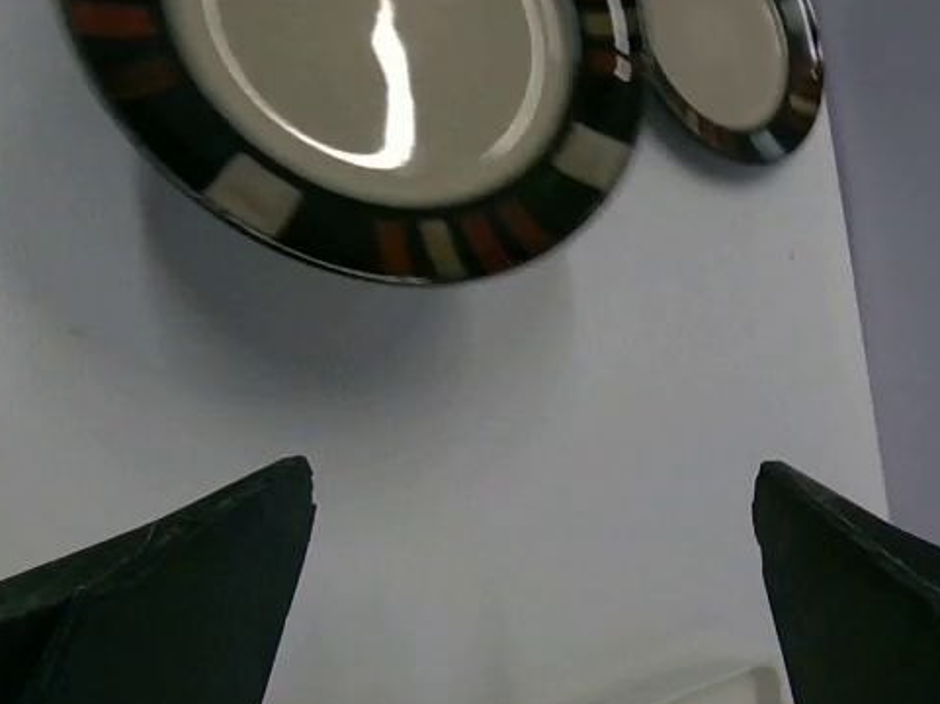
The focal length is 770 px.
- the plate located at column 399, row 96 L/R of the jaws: Left.
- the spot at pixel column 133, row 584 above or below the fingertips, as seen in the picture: Below.
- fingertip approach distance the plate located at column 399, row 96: 200mm.
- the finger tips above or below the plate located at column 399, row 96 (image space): Below.
